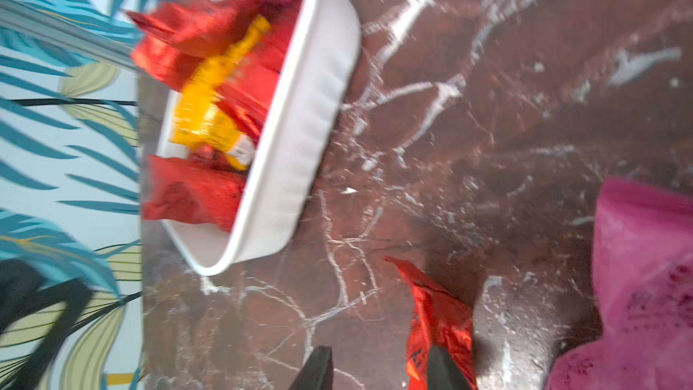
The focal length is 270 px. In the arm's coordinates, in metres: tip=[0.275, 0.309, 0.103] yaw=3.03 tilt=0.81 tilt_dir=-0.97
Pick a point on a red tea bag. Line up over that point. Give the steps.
Red tea bag: pixel (441, 322)
Spot straight below the gripper: (435, 323)
Error right in the picture ≈ 0.001 m
Error up in the picture ≈ 0.000 m
Picture right, in the arm's axes = (cos(yaw), sin(yaw)) = (cos(3.03), sin(3.03)) = (-0.994, 0.111)
Picture up, in the arm's axes = (-sin(yaw), cos(yaw)) = (-0.111, -0.994)
Move = error right × picture right + error up × picture up = 0.001 × (-0.994, 0.111) + 0.000 × (-0.111, -0.994) = (-0.001, 0.000) m
Target = tip + move = (0.275, 0.309) + (-0.001, 0.000) = (0.274, 0.309) m
Length of the move = √((-0.001)² + 0.000²) = 0.001 m
Lined up before moving (within 0.02 m)? 0.001 < 0.02, so yes
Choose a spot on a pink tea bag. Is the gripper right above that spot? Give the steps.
Pink tea bag: pixel (673, 322)
Spot straight below the gripper: (435, 323)
Error right in the picture ≈ 0.085 m
Error up in the picture ≈ 0.015 m
Picture right, in the arm's axes = (cos(yaw), sin(yaw)) = (cos(3.03), sin(3.03)) = (-0.994, 0.111)
Picture up, in the arm's axes = (-sin(yaw), cos(yaw)) = (-0.111, -0.994)
Move = error right × picture right + error up × picture up = 0.085 × (-0.994, 0.111) + 0.015 × (-0.111, -0.994) = (-0.086, -0.005) m
Target = tip + move = (0.275, 0.309) + (-0.086, -0.005) = (0.189, 0.304) m
Length of the move = √((-0.086)² + (-0.005)²) = 0.086 m
Lined up (within 0.02 m)? 0.086 ≥ 0.02, so no
